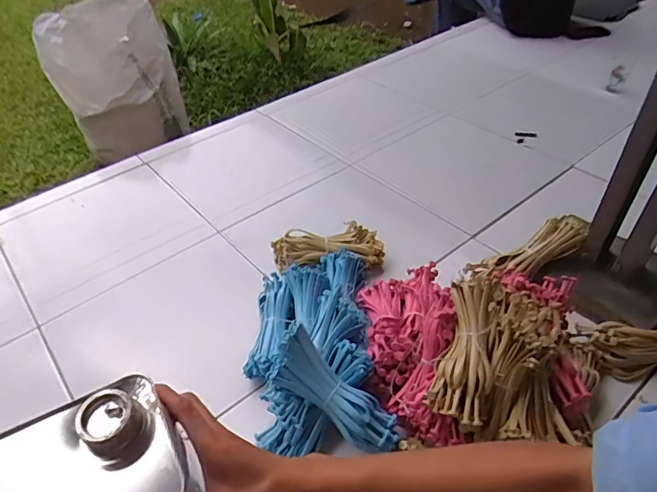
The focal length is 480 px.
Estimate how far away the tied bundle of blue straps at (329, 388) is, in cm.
68.7
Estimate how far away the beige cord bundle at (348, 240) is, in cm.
99.1
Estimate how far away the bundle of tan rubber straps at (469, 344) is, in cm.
65.6
